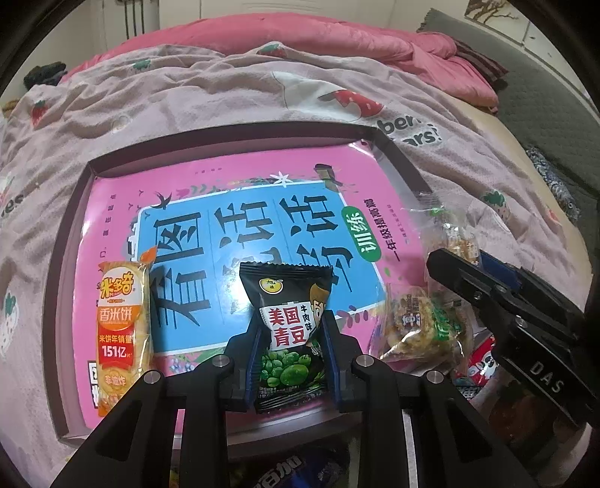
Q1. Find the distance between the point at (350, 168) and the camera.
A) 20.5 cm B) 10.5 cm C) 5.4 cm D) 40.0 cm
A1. A)

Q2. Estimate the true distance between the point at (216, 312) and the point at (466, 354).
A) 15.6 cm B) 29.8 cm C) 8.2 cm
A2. A)

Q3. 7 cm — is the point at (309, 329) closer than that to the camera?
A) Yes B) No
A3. B)

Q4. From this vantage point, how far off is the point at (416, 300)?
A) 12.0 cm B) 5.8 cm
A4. A)

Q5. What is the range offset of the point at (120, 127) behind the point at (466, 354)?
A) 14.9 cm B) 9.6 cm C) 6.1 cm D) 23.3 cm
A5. B)

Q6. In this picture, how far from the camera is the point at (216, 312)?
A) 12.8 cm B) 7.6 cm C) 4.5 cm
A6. A)

